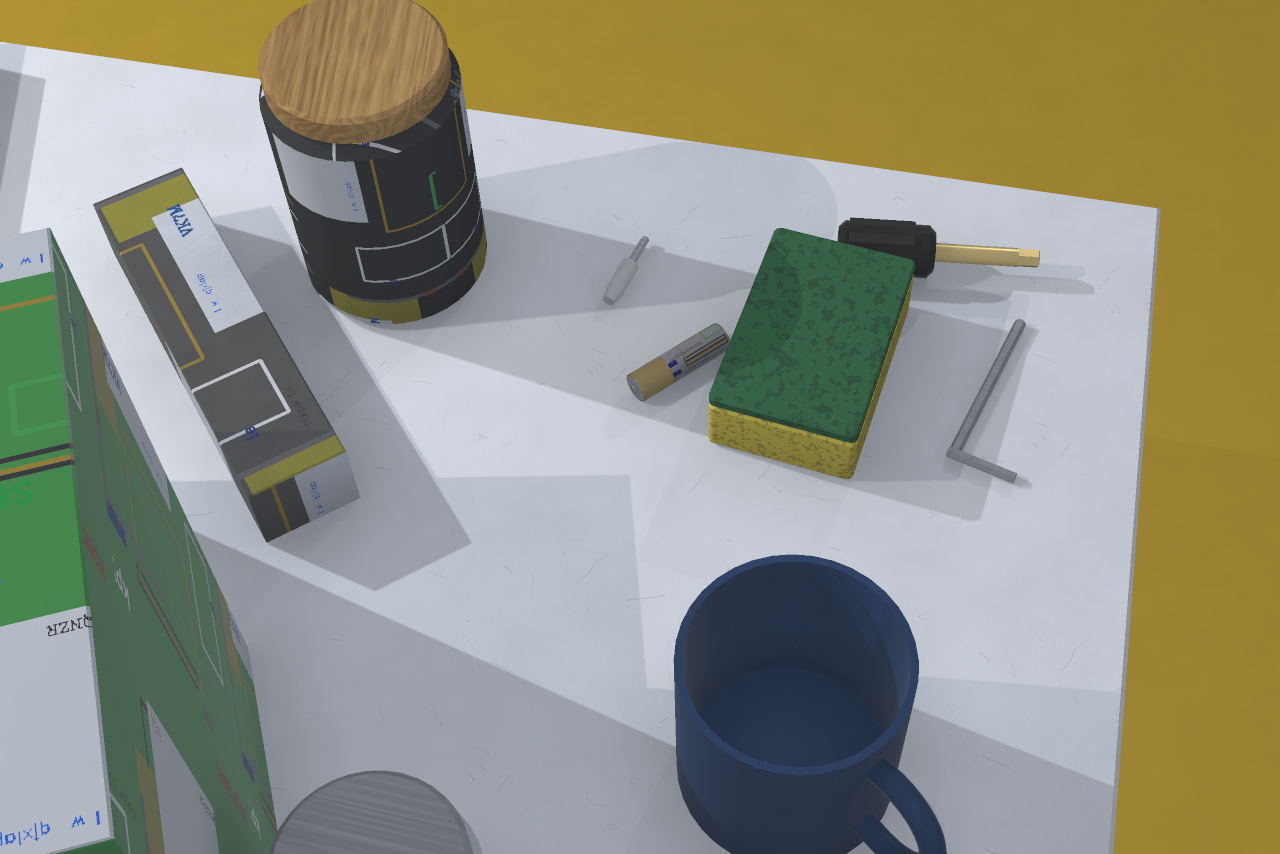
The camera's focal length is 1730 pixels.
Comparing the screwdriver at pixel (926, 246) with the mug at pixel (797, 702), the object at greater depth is the screwdriver.
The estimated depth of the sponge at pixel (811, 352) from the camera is 763 mm.
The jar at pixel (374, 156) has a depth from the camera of 725 mm.
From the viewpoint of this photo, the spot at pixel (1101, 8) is 1946 mm away.
